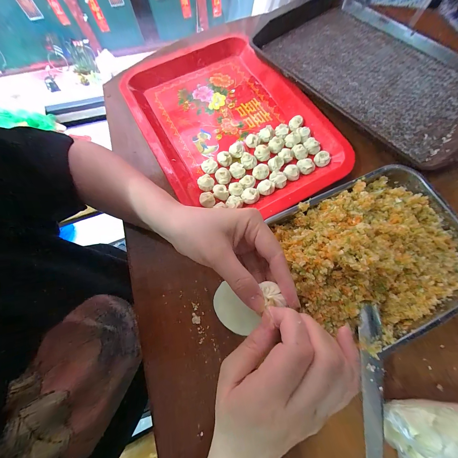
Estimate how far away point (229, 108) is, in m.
0.338
